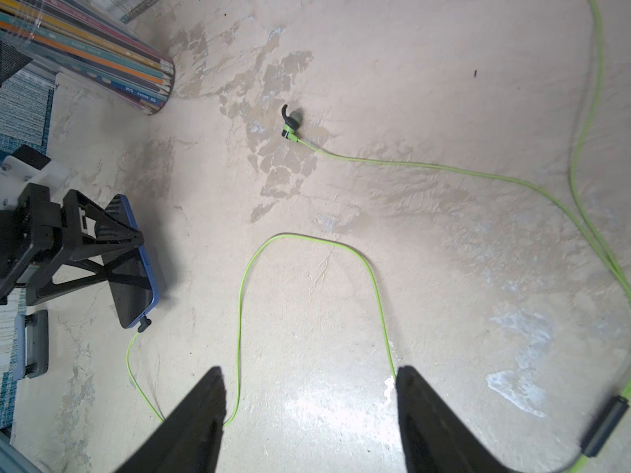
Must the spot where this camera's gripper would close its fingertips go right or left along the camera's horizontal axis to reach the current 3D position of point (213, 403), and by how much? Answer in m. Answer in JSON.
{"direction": "left", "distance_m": 0.031}

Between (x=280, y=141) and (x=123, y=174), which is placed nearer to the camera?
(x=280, y=141)

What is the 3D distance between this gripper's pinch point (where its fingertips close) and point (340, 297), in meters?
0.141

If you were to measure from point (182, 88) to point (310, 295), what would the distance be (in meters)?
0.328

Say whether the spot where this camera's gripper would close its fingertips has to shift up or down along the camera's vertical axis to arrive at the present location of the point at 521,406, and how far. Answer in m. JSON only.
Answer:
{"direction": "down", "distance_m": 0.052}

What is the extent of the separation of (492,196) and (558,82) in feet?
0.266

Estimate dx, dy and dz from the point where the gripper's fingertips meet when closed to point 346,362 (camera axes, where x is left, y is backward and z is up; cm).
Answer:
(-2.7, -13.0, -5.0)

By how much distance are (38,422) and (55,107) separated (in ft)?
1.925

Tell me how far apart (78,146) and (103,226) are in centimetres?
33.5

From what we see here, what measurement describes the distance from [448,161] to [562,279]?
10.3cm

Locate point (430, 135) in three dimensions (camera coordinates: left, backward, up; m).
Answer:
(-0.092, -0.215, 0.076)

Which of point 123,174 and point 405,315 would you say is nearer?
point 405,315

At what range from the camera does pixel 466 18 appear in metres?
0.211

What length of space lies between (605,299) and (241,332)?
0.931ft

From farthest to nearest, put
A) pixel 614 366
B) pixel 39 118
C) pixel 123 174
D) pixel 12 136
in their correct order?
1. pixel 39 118
2. pixel 12 136
3. pixel 123 174
4. pixel 614 366

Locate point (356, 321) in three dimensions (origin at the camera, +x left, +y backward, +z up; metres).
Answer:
(-0.035, -0.226, -0.067)

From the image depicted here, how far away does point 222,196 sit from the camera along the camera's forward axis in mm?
312

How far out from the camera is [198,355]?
303 millimetres

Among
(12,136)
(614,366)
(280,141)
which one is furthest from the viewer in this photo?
(12,136)

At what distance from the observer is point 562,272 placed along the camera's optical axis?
17.1 cm

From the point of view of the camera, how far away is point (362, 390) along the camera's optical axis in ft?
0.715

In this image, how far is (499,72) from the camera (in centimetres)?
19.8

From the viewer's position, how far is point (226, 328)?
289 mm

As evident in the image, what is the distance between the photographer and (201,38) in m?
0.359

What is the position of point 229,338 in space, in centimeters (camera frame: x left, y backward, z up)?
(9.3, -28.5, -10.2)

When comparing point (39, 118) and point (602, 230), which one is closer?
point (602, 230)

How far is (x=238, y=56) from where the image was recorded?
323 mm
